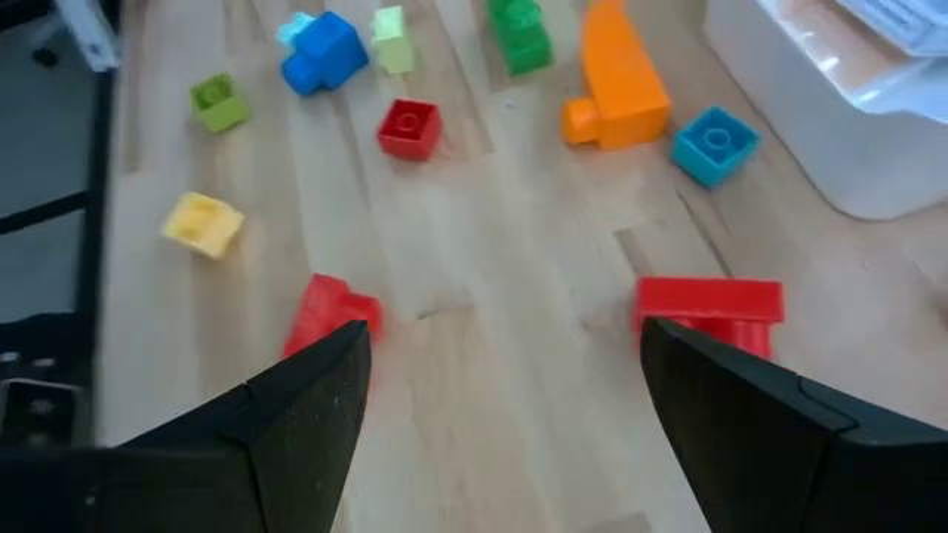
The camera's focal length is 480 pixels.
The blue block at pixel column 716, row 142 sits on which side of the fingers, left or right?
right

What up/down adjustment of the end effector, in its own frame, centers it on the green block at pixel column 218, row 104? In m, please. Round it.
up: 0.04 m

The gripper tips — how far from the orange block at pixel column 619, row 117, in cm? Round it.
about 21 cm

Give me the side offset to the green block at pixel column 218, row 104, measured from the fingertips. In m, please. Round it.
left: 0.19 m

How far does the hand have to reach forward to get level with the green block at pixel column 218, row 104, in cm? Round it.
about 26 cm

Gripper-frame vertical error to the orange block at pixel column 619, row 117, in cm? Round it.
up: 4 cm

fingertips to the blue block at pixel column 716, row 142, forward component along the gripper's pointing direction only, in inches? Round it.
about 7 in

